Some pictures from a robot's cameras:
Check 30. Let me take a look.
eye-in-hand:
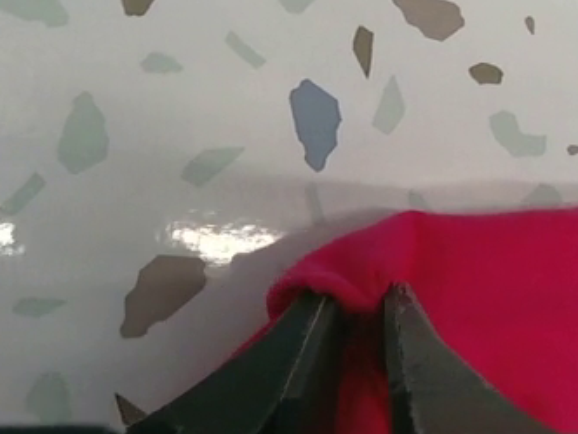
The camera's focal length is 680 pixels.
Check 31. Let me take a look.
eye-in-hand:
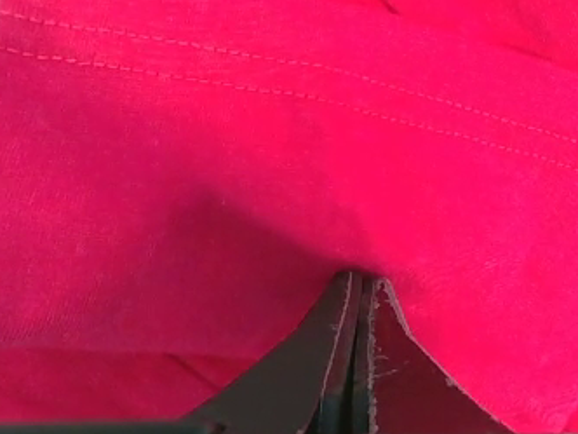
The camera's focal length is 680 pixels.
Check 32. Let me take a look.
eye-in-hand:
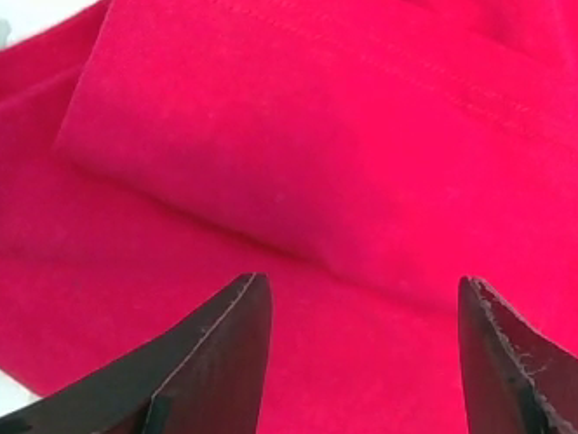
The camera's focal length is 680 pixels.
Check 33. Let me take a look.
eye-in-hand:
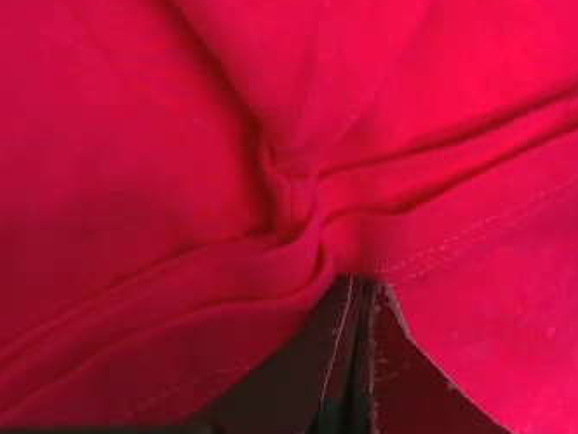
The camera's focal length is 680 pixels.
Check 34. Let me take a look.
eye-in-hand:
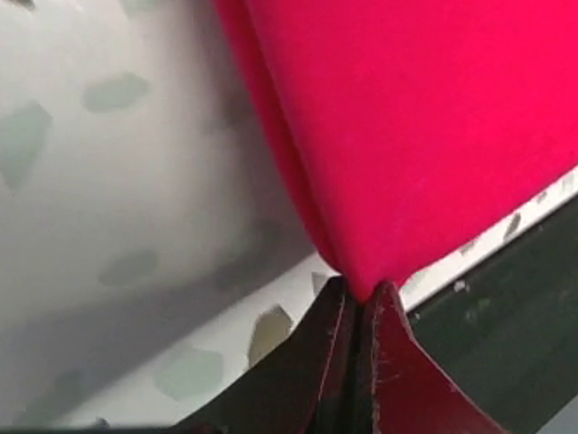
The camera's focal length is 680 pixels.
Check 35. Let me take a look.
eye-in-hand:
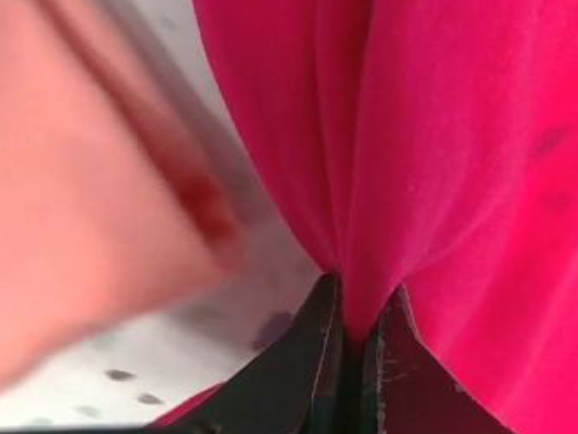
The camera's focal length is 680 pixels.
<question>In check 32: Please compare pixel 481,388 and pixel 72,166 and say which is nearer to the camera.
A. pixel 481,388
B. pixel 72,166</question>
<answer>A. pixel 481,388</answer>
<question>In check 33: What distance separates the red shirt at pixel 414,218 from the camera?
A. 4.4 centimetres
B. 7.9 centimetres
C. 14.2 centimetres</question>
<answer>C. 14.2 centimetres</answer>
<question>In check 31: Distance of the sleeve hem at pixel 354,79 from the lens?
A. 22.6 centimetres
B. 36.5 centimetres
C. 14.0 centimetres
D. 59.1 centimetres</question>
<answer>C. 14.0 centimetres</answer>
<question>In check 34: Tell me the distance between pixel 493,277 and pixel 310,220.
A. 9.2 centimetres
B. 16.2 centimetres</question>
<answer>A. 9.2 centimetres</answer>
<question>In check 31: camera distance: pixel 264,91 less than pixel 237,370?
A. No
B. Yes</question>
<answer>B. Yes</answer>
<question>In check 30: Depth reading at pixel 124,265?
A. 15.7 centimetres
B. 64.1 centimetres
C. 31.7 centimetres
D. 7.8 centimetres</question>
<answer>A. 15.7 centimetres</answer>
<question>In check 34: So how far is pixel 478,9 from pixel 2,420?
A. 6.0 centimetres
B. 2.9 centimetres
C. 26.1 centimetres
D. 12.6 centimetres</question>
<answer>D. 12.6 centimetres</answer>
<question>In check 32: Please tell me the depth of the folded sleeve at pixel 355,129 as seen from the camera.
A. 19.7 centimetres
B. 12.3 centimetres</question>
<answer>A. 19.7 centimetres</answer>
